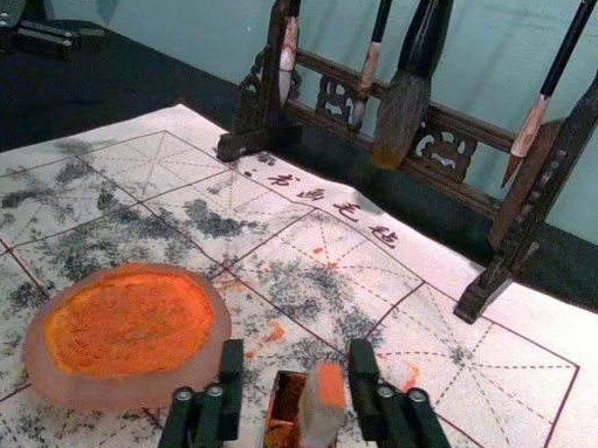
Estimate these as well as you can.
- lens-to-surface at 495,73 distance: 40.9 cm.
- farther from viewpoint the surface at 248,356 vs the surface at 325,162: The surface at 325,162.
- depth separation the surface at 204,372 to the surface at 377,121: 9.5 cm.
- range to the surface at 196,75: 62.0 cm.
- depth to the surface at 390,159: 33.3 cm.
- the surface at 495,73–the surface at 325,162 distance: 16.9 cm.
